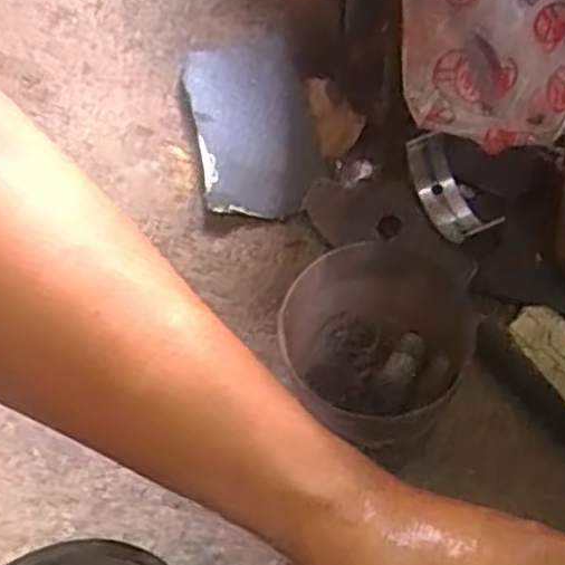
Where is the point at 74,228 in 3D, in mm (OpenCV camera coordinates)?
(-67, -18, 278)

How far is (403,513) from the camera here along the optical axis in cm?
28.0

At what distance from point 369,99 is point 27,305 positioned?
0.967ft

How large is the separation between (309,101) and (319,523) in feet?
1.04

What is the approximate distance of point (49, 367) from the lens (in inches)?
10.90

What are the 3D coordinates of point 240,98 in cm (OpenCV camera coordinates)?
(-2.6, -11.8, 53.1)

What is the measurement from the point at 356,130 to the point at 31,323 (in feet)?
0.95

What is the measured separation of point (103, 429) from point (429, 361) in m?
0.14

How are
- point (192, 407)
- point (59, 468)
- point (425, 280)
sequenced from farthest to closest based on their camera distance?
point (59, 468) → point (425, 280) → point (192, 407)

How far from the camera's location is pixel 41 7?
59.6cm

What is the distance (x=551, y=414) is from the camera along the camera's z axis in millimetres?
404

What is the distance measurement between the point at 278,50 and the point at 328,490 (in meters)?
0.36

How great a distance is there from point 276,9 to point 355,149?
0.14m

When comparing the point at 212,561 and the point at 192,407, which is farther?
the point at 212,561

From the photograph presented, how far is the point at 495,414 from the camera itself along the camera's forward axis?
411mm

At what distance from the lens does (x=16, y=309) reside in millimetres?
271

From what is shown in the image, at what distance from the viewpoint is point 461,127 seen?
1.068 ft

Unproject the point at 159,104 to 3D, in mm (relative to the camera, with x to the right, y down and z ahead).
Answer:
(-78, -115, 540)

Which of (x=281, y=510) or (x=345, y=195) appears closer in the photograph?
(x=281, y=510)

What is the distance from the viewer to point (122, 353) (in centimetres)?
27.3

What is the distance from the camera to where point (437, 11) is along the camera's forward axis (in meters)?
0.32

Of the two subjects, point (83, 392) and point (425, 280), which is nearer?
point (83, 392)

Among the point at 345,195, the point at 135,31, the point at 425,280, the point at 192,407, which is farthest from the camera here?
the point at 135,31
